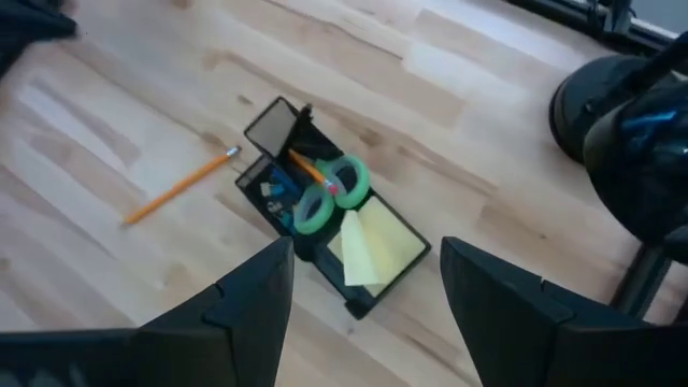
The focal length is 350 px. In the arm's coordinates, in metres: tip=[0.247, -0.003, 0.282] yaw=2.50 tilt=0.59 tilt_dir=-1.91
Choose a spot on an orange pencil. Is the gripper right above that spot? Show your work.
Orange pencil: at (220, 159)
Going straight down, the gripper lands at: (402, 260)
Gap right in the picture ≈ -0.226 m
Gap up in the picture ≈ 0.126 m
Picture right, in the arm's axes = (cos(yaw), sin(yaw)) = (cos(2.50), sin(2.50)) = (-0.801, 0.598)
Picture up, in the arm's axes = (-sin(yaw), cos(yaw)) = (-0.598, -0.801)
Move = gap right × picture right + gap up × picture up = -0.226 × (-0.801, 0.598) + 0.126 × (-0.598, -0.801) = (0.106, -0.236) m
Goal = tip + move = (0.247, -0.003) + (0.106, -0.236) = (0.353, -0.239) m
Length of the move = √(0.106² + (-0.236)²) = 0.259 m
Lined up (within 0.02 m)? 0.259 ≥ 0.02, so no
